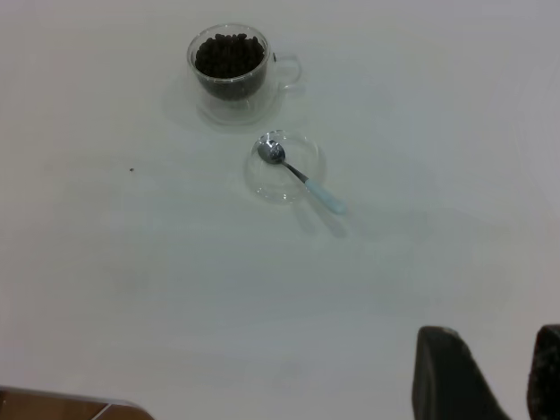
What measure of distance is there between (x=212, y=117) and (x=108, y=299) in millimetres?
230

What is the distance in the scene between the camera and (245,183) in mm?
560

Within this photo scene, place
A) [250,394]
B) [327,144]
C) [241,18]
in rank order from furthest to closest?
1. [241,18]
2. [327,144]
3. [250,394]

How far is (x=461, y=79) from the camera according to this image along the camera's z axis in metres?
0.615

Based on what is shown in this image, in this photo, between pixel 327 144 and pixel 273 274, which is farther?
pixel 327 144

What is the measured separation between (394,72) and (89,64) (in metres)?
0.364

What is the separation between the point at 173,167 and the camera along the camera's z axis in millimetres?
576

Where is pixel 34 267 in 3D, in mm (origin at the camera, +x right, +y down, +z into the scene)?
(-235, 55, 524)

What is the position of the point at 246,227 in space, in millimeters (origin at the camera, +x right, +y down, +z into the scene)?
(-33, 18, 533)

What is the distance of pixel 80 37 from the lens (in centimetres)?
69.1

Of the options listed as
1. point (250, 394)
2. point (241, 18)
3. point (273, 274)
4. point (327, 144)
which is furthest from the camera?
point (241, 18)

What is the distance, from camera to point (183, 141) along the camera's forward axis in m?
0.594

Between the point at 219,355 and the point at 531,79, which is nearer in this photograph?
the point at 219,355

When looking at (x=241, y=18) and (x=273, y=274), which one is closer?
(x=273, y=274)

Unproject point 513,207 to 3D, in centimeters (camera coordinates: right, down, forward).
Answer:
(22.4, -0.2, 52.6)

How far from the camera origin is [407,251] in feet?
1.667

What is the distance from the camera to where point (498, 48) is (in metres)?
0.635

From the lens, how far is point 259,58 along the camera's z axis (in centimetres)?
57.2

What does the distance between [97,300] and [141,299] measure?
41 mm

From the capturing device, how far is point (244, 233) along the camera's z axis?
529 mm

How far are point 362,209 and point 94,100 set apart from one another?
0.335 meters

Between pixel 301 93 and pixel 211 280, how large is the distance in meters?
0.244

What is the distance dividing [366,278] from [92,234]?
27.0 cm
